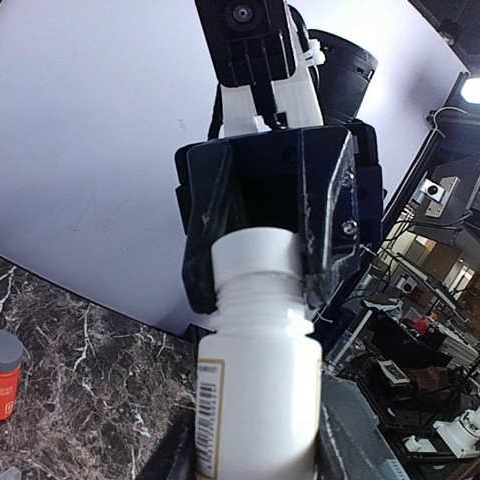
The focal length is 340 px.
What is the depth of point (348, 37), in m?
0.624
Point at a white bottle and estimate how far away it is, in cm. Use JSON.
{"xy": [260, 364], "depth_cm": 7.8}
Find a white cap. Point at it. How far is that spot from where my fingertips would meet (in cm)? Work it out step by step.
Where the fingertips would meet: at (257, 423), depth: about 9.2 cm
White cap: at (262, 249), depth: about 8.9 cm
Ahead = object depth - fingertip depth = 8.9 - 9.2 = -0.3 cm
Right of the fingertips: about 0.1 cm
Down from the fingertips: about -5.2 cm
Distance = sqrt(ahead^2 + right^2 + down^2) = sqrt((-0.3)^2 + 0.1^2 + (-5.2)^2) = 5.2 cm
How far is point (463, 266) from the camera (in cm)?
507.7
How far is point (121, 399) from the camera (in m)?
0.460
